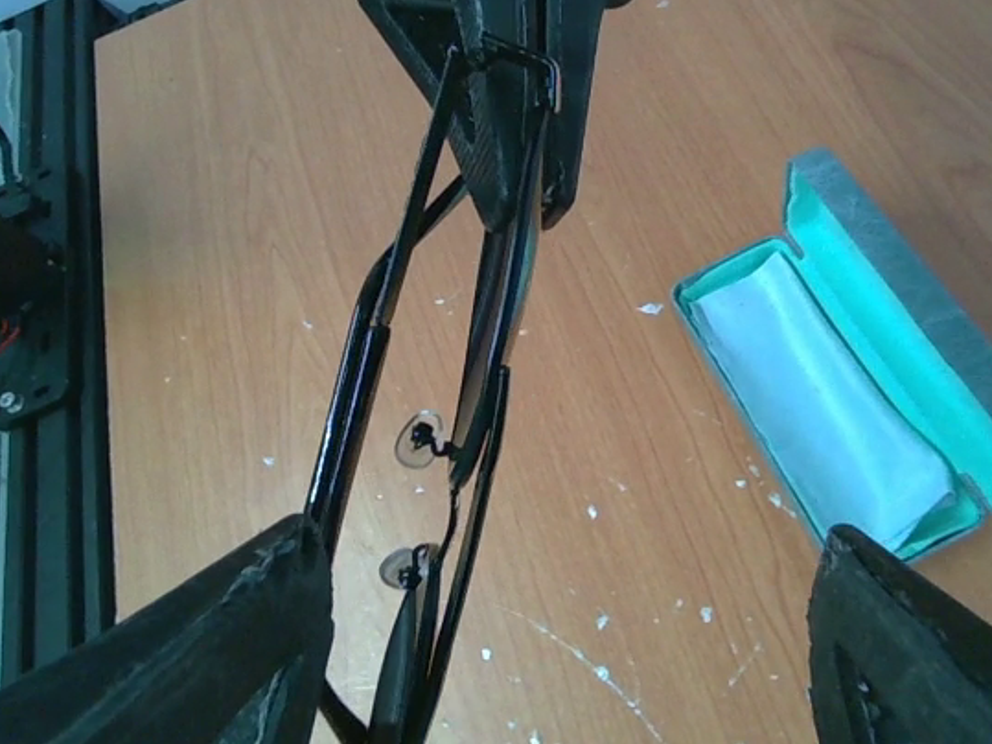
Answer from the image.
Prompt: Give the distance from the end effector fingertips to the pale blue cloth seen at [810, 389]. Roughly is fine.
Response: 27 centimetres

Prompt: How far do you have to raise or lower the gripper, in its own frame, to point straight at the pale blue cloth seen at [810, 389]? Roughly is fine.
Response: down 12 centimetres

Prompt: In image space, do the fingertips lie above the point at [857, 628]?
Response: yes

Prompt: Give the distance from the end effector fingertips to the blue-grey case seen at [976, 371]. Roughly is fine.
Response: 22 centimetres

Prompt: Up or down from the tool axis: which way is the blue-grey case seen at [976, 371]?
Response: down

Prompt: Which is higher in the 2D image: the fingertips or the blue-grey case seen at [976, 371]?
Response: the blue-grey case seen at [976, 371]

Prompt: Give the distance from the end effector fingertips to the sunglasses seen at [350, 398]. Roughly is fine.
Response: 4 centimetres

